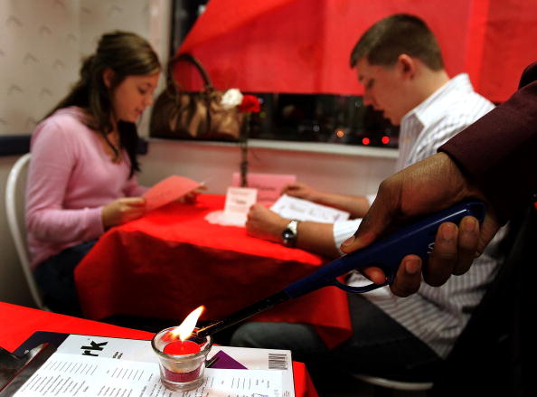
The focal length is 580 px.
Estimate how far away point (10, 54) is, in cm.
169.4
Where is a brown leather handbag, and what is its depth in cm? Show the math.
Pixel: (193, 109)
Edges: (159, 94), (240, 133)
Size in the image = sqrt((240 - 159)**2 + (133 - 94)**2) = 90 px
True size ~ 30.5 cm
Distance from the camera = focal length * true size / size in the image = 580 * 30.5 / 90 = 196.6 cm
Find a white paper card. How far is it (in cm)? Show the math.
Pixel: (307, 211)
Edges: (272, 205), (348, 218)
Size in the image = sqrt((348 - 272)**2 + (218 - 205)**2) = 77 px
True size ~ 20.4 cm
Distance from the camera = focal length * true size / size in the image = 580 * 20.4 / 77 = 153.7 cm
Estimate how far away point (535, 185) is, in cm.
87.7
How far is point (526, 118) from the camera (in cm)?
86.6
